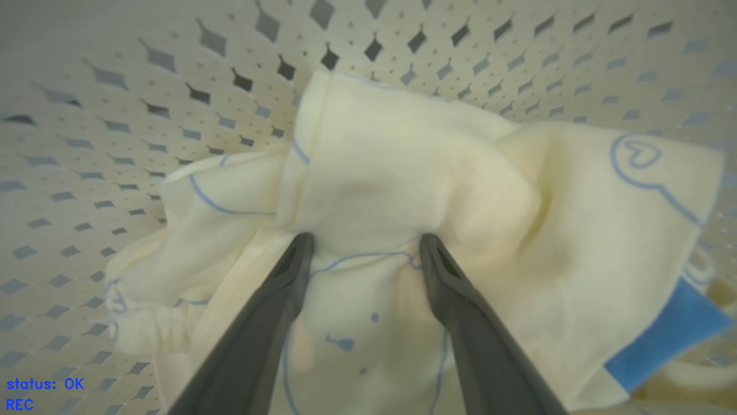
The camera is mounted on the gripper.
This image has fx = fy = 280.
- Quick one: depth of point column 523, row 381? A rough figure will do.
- 56 mm
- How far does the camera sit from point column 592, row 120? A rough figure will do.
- 146 mm
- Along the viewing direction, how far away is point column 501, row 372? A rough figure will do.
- 59 mm
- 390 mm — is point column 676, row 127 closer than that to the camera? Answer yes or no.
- yes
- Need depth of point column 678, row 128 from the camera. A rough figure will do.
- 154 mm
